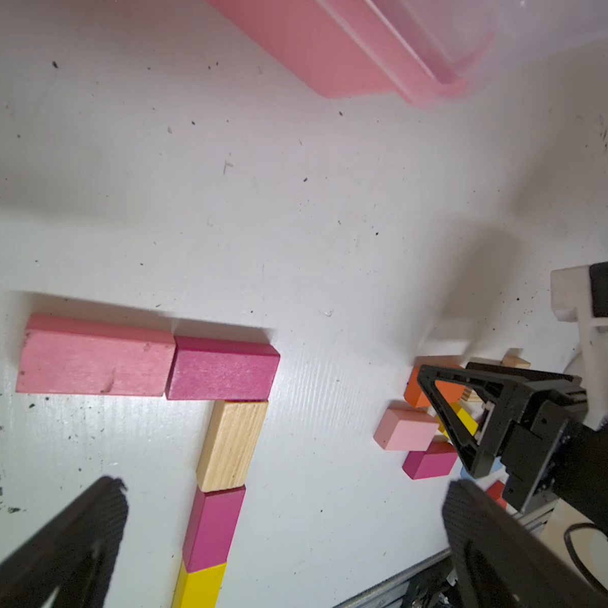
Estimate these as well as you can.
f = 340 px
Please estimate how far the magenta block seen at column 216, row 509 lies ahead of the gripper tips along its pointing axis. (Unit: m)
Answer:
0.076 m.
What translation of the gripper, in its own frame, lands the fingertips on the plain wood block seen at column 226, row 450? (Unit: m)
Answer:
0.037 m to the left, then 0.079 m down, then 0.083 m forward.
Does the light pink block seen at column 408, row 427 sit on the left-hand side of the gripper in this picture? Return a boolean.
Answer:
False
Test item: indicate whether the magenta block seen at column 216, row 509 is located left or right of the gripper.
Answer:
Left.
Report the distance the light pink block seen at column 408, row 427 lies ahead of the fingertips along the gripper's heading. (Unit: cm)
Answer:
15.0 cm.
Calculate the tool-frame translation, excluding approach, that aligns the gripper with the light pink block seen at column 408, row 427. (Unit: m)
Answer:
0.103 m to the right, then 0.129 m down.
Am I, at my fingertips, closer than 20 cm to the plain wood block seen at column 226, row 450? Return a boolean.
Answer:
True
